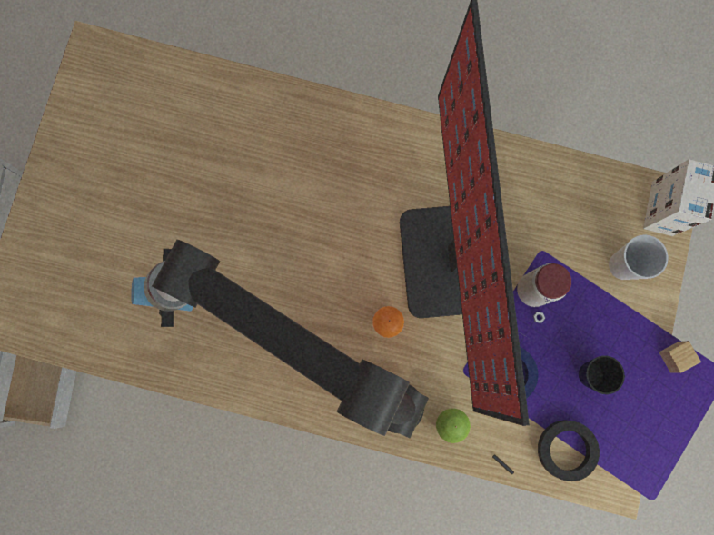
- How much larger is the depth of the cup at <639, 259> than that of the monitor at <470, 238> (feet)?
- 0.9 feet
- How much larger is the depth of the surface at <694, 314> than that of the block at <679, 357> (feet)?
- 2.2 feet
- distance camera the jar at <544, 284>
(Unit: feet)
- 4.3 feet
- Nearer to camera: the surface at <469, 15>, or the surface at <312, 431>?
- the surface at <469, 15>
